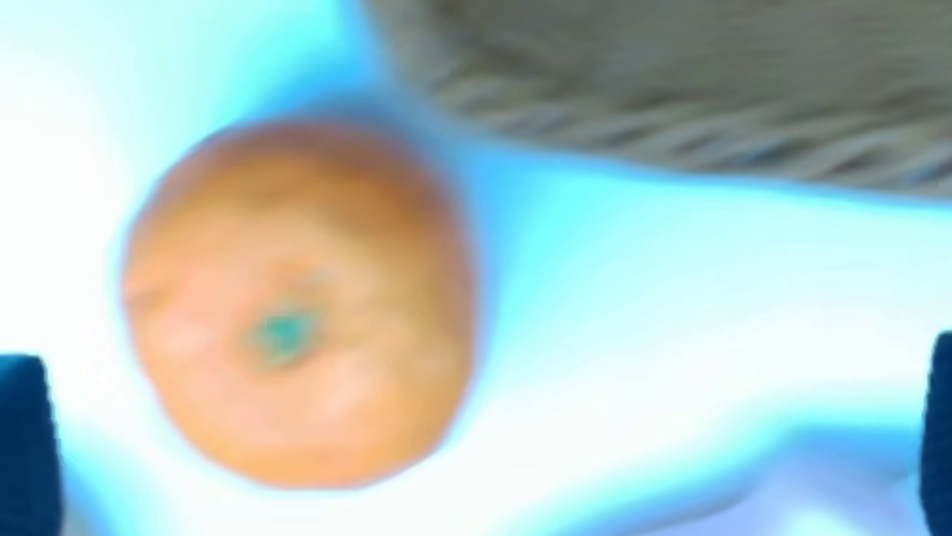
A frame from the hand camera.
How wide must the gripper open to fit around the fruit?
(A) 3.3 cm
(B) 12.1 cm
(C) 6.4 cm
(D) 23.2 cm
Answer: (C)
